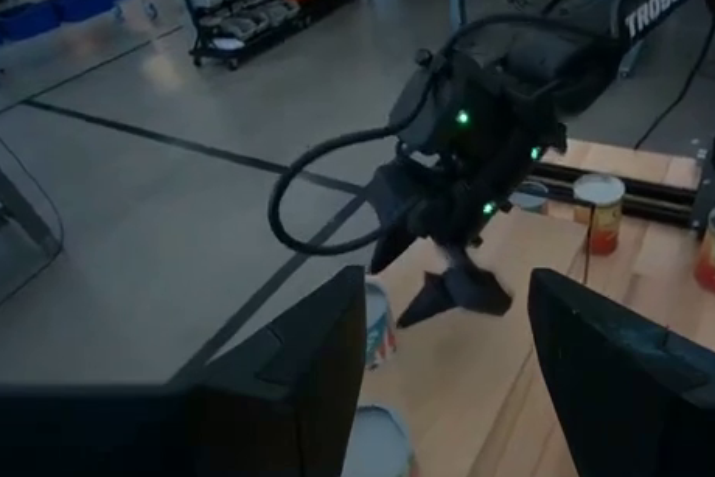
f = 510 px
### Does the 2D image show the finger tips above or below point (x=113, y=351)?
above

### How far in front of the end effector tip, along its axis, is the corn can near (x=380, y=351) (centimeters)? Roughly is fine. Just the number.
29

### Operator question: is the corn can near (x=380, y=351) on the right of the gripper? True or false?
false

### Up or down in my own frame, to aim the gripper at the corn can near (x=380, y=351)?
down

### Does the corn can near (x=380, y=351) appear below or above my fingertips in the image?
below

